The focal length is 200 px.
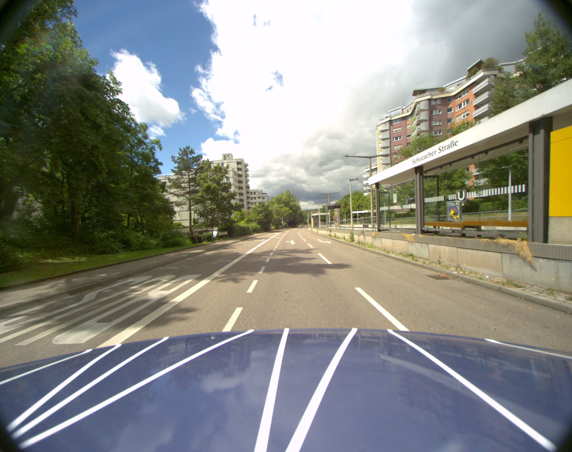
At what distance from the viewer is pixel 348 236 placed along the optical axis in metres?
16.6

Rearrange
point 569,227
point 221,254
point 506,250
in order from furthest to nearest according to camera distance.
point 221,254 > point 506,250 > point 569,227

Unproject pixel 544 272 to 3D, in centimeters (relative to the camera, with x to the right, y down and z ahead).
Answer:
(491, 84, 384)

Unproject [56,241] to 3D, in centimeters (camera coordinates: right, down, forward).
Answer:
(-1396, 79, 1215)

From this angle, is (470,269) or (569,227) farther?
(470,269)

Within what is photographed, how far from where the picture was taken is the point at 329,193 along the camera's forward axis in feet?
178

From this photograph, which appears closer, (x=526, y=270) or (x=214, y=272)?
(x=526, y=270)

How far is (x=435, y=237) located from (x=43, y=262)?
17.5 metres

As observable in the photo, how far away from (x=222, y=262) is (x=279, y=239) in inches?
585

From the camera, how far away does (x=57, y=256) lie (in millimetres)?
10875

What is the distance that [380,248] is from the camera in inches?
421

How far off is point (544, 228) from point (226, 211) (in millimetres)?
23743

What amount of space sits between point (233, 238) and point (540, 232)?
86.4ft

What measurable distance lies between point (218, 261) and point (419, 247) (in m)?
8.76

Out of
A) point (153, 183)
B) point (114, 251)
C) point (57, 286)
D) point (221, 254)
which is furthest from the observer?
point (153, 183)

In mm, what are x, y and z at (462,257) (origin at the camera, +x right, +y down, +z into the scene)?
(4919, 834, 5643)

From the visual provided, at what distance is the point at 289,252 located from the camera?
12132 mm

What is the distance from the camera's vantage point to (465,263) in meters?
5.58

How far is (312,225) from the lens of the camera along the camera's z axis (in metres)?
48.2

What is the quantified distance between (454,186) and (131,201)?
134 ft

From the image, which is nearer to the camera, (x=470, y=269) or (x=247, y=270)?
(x=470, y=269)

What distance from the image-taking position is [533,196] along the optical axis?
395cm

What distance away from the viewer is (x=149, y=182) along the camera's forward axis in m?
21.8
